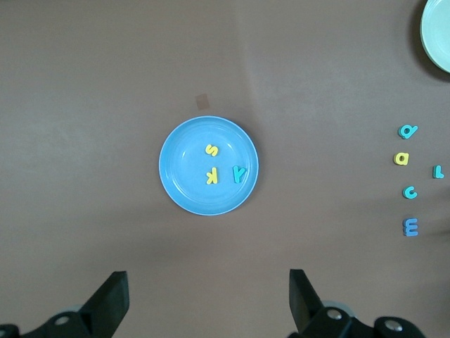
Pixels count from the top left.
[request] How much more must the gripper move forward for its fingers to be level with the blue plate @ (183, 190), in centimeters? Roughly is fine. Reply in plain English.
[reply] Depth-wise, along the approach, the blue plate @ (183, 190) lies in front of the fingers by 40 cm.
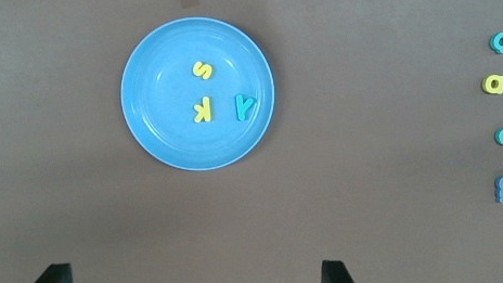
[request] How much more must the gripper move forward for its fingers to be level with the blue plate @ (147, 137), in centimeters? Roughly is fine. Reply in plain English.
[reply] Depth-wise, along the approach, the blue plate lies in front of the fingers by 40 cm.
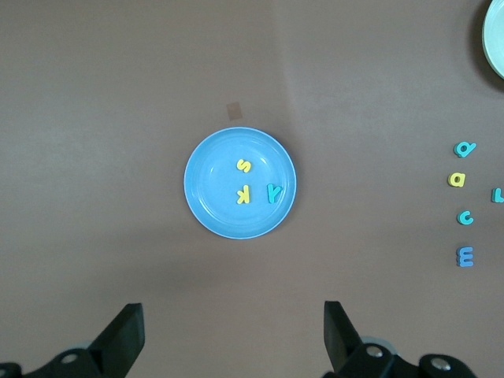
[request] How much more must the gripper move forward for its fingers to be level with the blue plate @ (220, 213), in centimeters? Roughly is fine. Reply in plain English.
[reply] Depth-wise, along the approach, the blue plate lies in front of the fingers by 40 cm.
